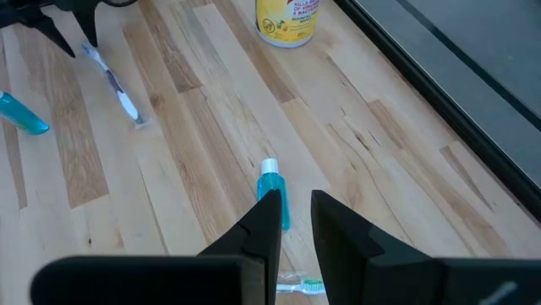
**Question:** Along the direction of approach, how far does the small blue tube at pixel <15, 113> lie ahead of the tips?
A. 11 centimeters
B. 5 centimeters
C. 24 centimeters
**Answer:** C. 24 centimeters

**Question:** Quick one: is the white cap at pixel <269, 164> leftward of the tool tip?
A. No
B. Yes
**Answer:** B. Yes

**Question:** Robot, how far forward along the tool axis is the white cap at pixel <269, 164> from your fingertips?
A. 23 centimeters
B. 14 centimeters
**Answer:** A. 23 centimeters

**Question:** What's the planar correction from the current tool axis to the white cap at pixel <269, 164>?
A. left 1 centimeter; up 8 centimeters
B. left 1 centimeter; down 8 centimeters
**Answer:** B. left 1 centimeter; down 8 centimeters

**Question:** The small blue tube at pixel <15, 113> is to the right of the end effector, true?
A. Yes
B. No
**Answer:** B. No

